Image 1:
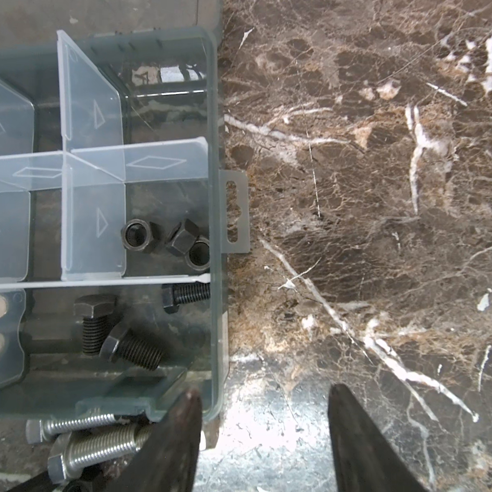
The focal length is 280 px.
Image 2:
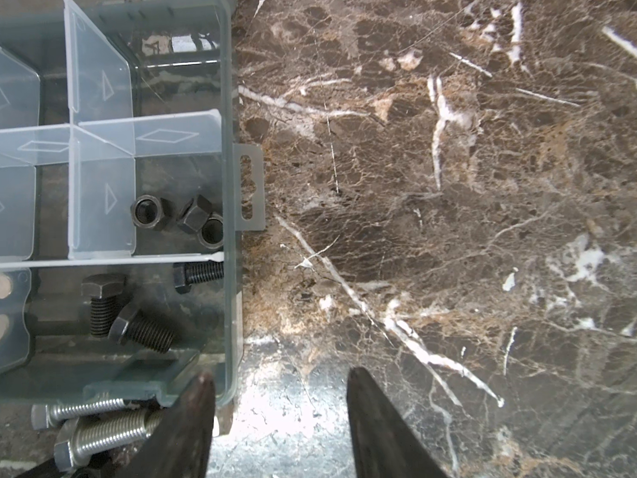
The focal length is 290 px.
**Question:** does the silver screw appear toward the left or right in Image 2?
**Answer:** Left

